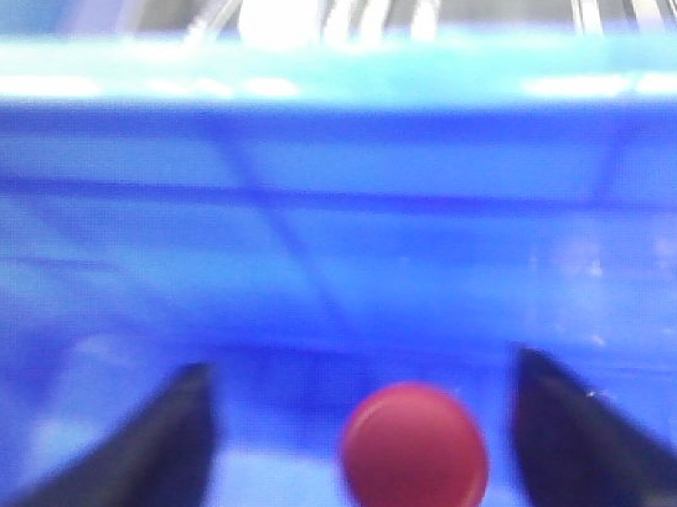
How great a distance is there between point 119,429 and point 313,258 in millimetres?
77

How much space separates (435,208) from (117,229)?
8.6 cm

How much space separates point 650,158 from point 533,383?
0.04 m

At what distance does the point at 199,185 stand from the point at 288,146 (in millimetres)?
29

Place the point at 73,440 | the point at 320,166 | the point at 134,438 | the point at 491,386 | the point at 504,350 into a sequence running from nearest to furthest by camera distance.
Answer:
the point at 134,438 < the point at 320,166 < the point at 504,350 < the point at 491,386 < the point at 73,440

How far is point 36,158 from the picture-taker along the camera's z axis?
0.14m

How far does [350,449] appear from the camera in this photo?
16.0cm

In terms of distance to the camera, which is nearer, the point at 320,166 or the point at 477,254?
the point at 320,166

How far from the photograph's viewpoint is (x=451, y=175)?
11.5 centimetres

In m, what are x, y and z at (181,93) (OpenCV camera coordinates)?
(-0.028, -0.029, 0.110)

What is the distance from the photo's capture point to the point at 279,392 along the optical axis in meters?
0.24

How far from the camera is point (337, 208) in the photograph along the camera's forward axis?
0.13 m

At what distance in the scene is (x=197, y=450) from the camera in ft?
0.34

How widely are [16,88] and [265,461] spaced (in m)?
0.16

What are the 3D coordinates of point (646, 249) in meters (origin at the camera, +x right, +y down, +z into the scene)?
(0.067, -0.001, 0.130)

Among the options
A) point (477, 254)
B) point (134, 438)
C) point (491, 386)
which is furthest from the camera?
point (491, 386)

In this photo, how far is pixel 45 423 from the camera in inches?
9.99

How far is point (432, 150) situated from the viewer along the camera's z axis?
10.9cm

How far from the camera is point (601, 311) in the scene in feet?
0.54

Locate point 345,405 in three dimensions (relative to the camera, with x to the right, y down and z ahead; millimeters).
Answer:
(3, 58, 235)

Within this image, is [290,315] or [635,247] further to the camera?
[290,315]
